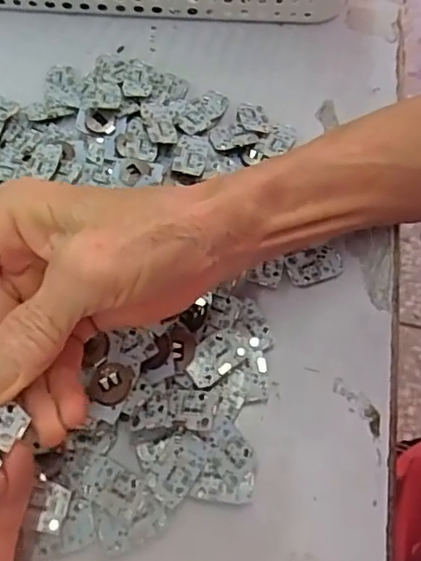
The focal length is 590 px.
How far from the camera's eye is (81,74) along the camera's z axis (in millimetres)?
371

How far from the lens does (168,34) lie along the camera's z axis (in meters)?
0.397

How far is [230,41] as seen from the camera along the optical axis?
39.5 centimetres

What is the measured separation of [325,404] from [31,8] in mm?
329

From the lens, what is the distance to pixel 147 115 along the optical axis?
1.091ft

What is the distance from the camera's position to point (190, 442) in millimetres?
273

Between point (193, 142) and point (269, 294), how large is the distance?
9.7cm

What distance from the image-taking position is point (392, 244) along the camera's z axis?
33.2cm

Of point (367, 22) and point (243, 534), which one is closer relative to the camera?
point (243, 534)

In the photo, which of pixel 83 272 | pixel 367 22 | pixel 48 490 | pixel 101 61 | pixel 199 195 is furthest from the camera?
pixel 367 22

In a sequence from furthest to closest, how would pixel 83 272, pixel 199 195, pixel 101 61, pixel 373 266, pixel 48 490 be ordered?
pixel 101 61 → pixel 373 266 → pixel 48 490 → pixel 199 195 → pixel 83 272

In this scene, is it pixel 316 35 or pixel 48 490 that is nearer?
pixel 48 490

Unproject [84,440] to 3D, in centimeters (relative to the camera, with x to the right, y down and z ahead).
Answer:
(-5.7, 7.0, 27.3)

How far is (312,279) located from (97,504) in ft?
0.487

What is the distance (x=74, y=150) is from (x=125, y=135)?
32 millimetres

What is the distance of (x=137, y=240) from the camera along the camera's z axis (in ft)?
0.661

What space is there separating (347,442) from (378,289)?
0.260 ft

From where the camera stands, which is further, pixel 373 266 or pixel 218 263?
pixel 373 266

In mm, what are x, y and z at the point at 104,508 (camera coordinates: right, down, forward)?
(-46, 94, 265)

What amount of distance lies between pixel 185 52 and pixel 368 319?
0.215 m

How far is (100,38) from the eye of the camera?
39.1cm

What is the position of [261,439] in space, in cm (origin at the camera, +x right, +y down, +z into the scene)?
(2.2, 7.1, 28.7)

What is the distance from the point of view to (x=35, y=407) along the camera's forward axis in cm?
20.7
